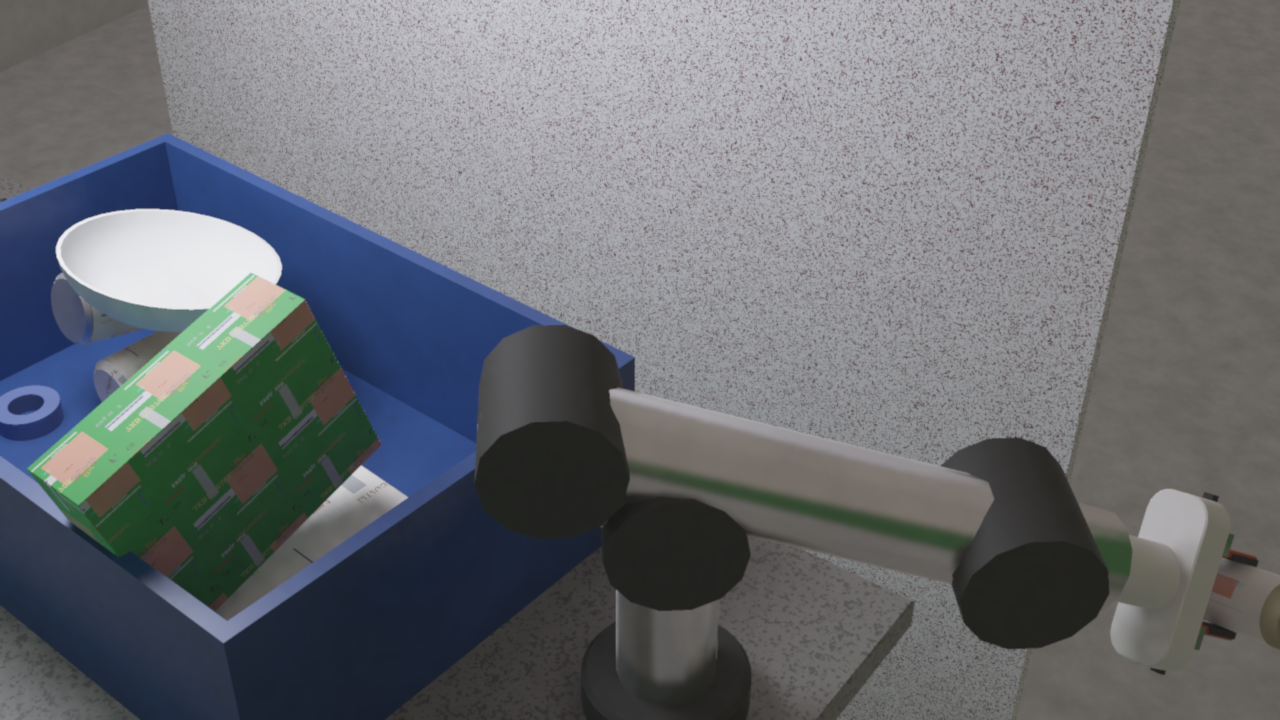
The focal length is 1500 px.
straight-line distance the box at column 215, row 444 to the point at column 1176, row 161: 10.8 feet
Distance (the bottle at column 1246, row 602, the bowl at column 160, row 264): 3.1 feet
measured depth of the bowl at column 160, row 264: 4.5 feet
more distant of the box at column 215, row 444 / the point at column 473, row 317: The point at column 473, row 317
the point at column 795, row 212 to the bottle at column 1246, row 602 depth separation: 1.5 feet
the point at column 655, row 51 depth estimate: 4.9 feet
farther target (the point at column 1176, row 161, the point at column 217, row 371): The point at column 1176, row 161
camera range to the point at column 612, row 709: 3.5 feet
